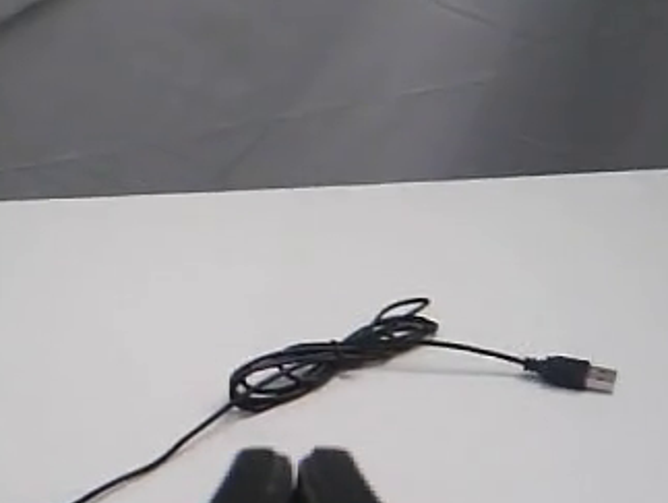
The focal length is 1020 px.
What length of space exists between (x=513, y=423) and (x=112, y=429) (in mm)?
187

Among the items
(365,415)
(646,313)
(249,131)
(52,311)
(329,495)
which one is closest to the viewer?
(329,495)

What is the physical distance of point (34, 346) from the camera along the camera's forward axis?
0.559 meters

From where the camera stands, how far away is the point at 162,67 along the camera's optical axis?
1.161m

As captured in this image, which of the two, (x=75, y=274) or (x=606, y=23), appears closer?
(x=75, y=274)

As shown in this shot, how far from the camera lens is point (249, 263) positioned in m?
0.628

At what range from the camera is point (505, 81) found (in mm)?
1149

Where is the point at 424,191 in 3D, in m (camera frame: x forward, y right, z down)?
(0.706, 0.062, -0.041)

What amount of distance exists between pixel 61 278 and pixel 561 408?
0.327m

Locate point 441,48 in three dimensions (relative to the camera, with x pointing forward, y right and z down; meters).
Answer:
(1.138, 0.117, -0.222)

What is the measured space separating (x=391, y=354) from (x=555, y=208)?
0.656 feet

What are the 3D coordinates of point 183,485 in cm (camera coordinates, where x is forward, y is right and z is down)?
(43.8, -6.6, 10.2)

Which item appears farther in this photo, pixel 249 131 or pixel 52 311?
pixel 249 131

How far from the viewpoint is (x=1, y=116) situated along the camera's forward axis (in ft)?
3.888

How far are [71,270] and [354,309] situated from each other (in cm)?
19.6

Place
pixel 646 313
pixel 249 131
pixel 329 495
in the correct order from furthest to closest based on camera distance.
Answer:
pixel 249 131
pixel 646 313
pixel 329 495

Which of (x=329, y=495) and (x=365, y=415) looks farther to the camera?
(x=365, y=415)

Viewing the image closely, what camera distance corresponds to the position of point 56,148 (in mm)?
1207

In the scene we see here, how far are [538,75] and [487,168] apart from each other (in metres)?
0.121

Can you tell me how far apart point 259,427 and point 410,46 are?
745mm

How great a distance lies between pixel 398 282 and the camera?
0.589 m

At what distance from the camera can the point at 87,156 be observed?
121.3cm

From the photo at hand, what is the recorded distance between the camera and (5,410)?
0.501 meters
